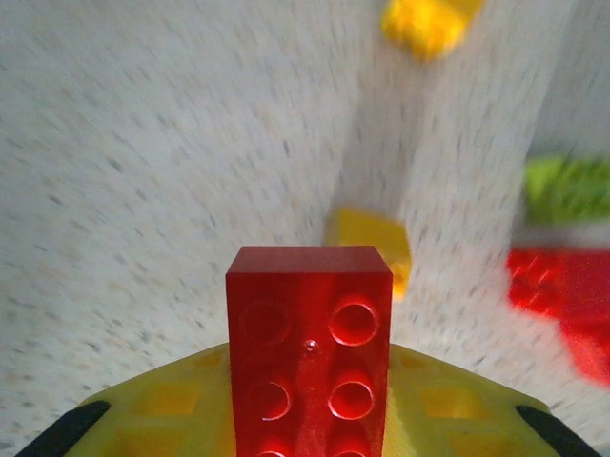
Query: At what distance from the camera does the red lego seen at (310, 324) appear?
A) 70 millimeters B) 140 millimeters
Result: A
Query: Find the distance between the point at (44, 359) and the camera.
A) 91 millimeters B) 152 millimeters
Result: B
Query: need distance the point at (22, 168) to the red lego seen at (310, 324)
A) 146 millimeters B) 84 millimeters C) 28 millimeters D) 48 millimeters
Result: A
Query: The point at (321, 18) to the point at (48, 40), how far?
A) 116 millimeters B) 173 millimeters C) 258 millimeters D) 77 millimeters
Result: A
